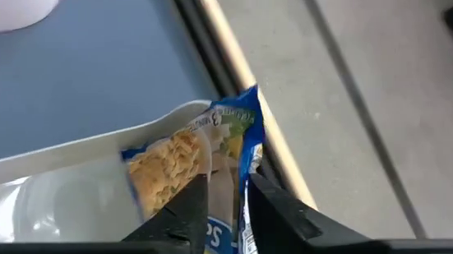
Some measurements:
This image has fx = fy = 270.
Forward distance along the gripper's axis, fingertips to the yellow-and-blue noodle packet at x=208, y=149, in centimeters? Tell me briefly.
Around 1.9 centimeters to go.
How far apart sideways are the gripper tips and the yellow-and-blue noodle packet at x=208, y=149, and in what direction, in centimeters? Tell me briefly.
Around 1.0 centimeters left.
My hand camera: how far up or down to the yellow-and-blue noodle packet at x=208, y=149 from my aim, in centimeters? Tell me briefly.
Approximately 0.9 centimeters up.
